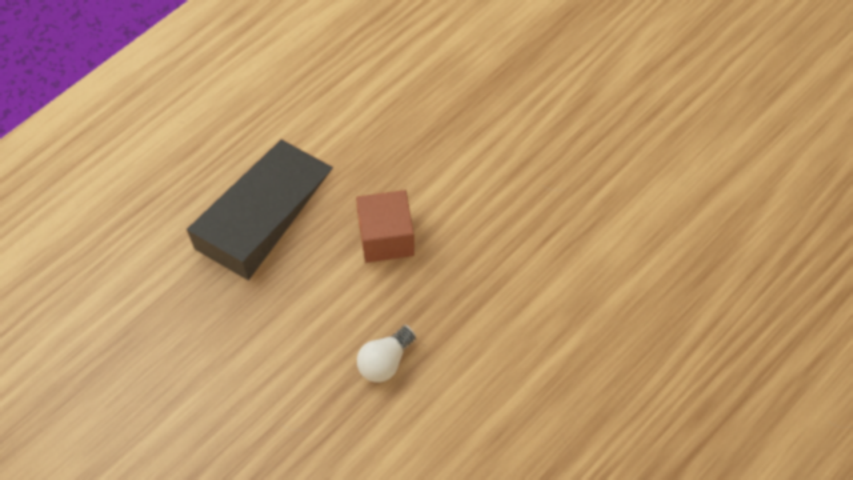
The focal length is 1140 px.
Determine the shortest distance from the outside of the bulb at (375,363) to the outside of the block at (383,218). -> about 0.050 meters
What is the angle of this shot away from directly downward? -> about 27 degrees
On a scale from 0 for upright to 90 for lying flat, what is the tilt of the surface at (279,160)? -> about 74 degrees
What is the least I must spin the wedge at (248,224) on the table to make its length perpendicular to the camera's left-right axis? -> about 31 degrees
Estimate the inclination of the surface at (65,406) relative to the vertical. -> about 90 degrees
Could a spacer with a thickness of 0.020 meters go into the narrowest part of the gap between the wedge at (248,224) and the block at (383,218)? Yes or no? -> yes
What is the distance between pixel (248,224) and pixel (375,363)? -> about 0.121 meters
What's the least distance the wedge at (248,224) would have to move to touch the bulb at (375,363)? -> about 0.087 meters
